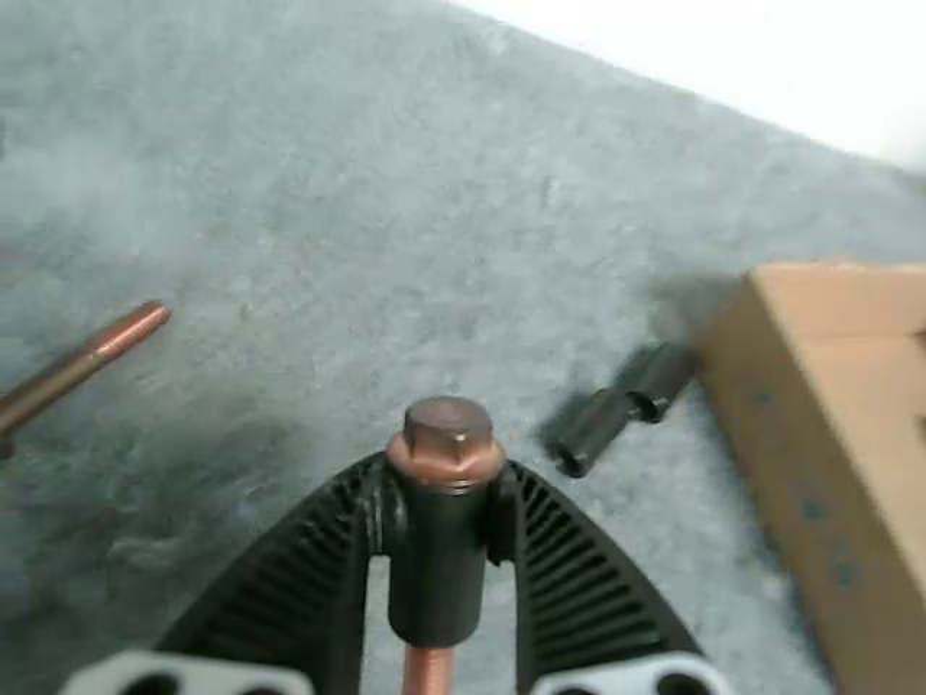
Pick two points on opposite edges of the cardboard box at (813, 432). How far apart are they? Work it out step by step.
True size ≈ 13.9 cm
Endpoints: (813, 265), (813, 624)
Size in pixels = 624 - 265 = 359 px
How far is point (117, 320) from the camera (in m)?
0.227
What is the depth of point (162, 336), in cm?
23.4
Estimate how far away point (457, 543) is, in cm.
11.3
